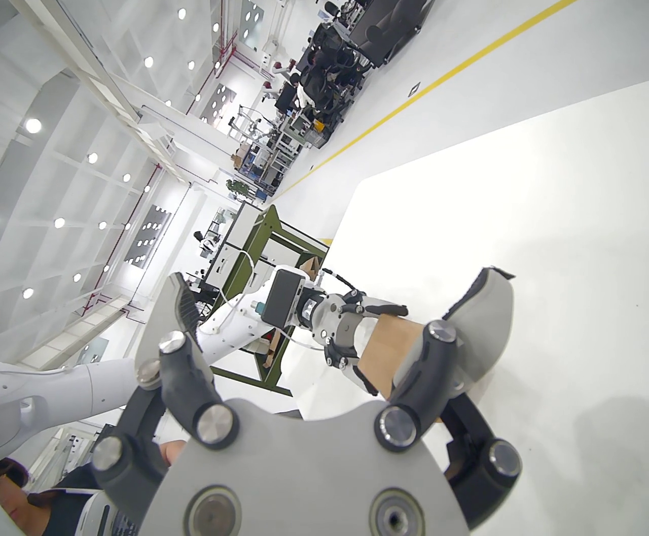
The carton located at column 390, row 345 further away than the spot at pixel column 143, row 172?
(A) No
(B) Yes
A
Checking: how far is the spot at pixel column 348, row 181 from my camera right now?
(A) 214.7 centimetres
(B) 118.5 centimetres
A
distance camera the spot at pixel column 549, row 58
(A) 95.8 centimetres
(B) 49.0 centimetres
A
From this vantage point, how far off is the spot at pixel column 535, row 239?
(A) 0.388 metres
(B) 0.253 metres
B
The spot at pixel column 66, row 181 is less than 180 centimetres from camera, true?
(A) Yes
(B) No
B
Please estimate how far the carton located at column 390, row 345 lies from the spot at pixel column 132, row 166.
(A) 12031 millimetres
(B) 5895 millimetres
B
